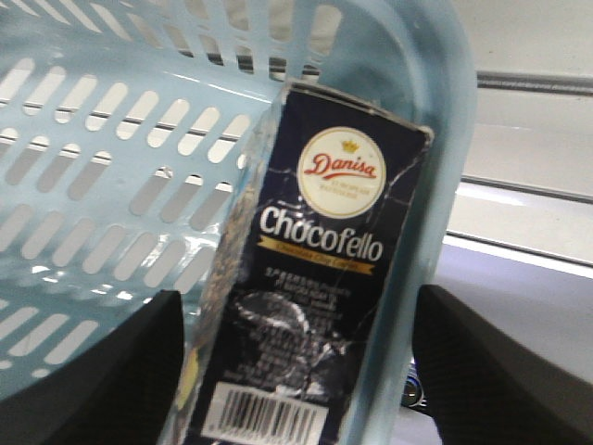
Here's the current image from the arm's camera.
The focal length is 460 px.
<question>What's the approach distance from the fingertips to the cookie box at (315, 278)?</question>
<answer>I'd say 0.5 centimeters.</answer>
